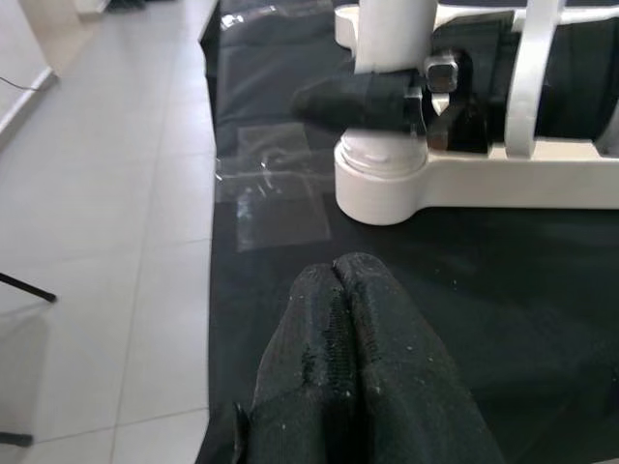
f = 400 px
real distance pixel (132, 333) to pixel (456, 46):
114 cm
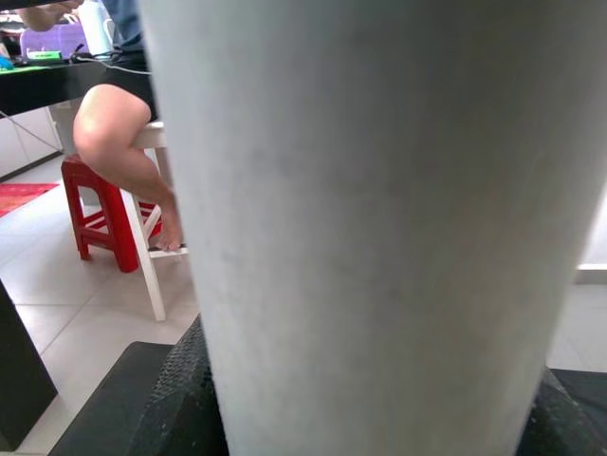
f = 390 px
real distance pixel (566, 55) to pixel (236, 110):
4 cm
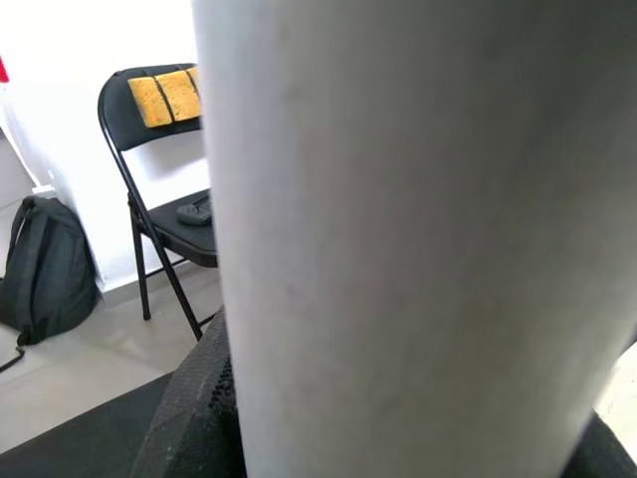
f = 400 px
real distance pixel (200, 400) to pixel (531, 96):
6 cm
